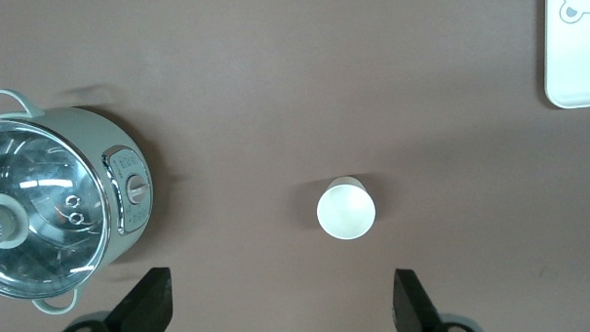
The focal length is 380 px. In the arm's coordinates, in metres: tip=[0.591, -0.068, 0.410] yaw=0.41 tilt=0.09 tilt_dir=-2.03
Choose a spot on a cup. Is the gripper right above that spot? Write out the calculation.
Cup: pixel (345, 210)
Where the gripper would land: (318, 147)
Error right in the picture ≈ 0.037 m
Error up in the picture ≈ -0.070 m
Picture right, in the arm's axes = (cos(yaw), sin(yaw)) = (cos(0.41), sin(0.41)) = (0.917, 0.399)
Picture up, in the arm's axes = (-sin(yaw), cos(yaw)) = (-0.399, 0.917)
Move = error right * picture right + error up * picture up = 0.037 * (0.917, 0.399) + (-0.070) * (-0.399, 0.917) = (0.062, -0.049) m
Goal = tip + move = (0.591, -0.068) + (0.062, -0.049) = (0.653, -0.117) m
Distance to move = sqrt(0.062^2 + (-0.049)^2) = 0.079 m
Lined up (within 0.02 m)? 0.079 >= 0.02, so no
